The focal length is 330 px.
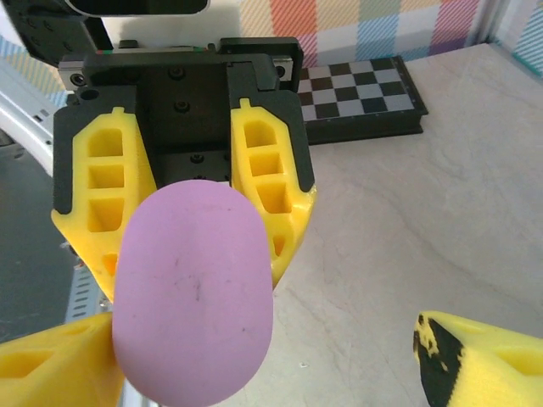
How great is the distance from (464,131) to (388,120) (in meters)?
0.133

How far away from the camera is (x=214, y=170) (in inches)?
6.05

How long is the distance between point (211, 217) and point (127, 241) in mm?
21

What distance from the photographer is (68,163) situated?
0.343 ft

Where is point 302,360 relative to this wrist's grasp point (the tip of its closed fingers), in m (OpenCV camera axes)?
(0.038, 0.142, 0.284)

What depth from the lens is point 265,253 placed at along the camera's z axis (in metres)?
0.085

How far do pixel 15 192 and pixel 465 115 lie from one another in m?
0.824

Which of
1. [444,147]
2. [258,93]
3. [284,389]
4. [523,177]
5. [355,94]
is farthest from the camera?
[355,94]

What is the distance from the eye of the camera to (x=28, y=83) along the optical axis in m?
0.348

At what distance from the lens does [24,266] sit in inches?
20.00

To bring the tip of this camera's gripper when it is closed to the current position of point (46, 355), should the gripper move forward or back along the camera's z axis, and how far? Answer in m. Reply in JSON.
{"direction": "back", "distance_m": 0.024}

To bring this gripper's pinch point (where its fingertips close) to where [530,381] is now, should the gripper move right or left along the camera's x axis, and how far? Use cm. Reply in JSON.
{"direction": "right", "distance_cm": 4.4}

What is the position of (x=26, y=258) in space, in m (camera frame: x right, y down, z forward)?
(-0.378, 0.084, 0.518)

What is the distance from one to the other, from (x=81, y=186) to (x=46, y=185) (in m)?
0.621

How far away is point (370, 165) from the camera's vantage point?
538 mm

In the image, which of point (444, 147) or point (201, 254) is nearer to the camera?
point (201, 254)

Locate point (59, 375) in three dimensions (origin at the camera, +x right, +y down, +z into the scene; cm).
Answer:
(-4.0, 3.3, 6.3)

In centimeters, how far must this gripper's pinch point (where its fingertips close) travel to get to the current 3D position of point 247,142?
6.4

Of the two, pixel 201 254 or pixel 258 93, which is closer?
pixel 201 254

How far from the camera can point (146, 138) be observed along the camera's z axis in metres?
0.130

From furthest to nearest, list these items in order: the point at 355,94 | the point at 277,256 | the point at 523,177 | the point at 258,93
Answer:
the point at 355,94 → the point at 523,177 → the point at 258,93 → the point at 277,256

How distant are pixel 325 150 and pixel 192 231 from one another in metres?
0.511

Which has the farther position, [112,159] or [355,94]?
[355,94]

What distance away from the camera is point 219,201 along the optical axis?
3.44 inches

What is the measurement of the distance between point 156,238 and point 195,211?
0.012 m

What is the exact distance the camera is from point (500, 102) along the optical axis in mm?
587

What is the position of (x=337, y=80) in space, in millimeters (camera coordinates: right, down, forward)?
(130, -230, 618)
